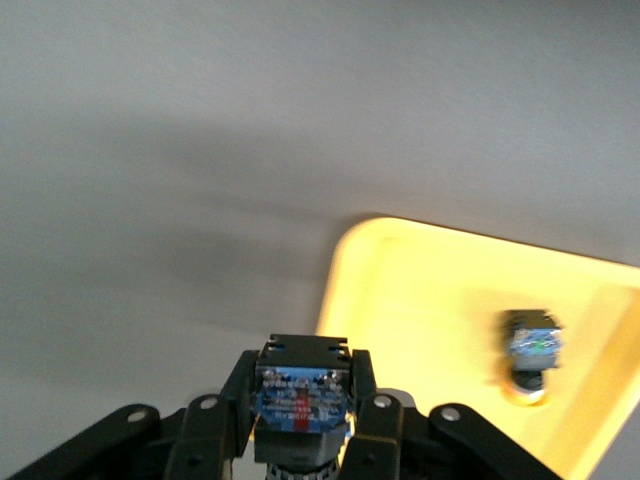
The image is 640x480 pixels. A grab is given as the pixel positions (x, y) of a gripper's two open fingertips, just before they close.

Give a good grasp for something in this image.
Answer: [[478, 340], [560, 354]]

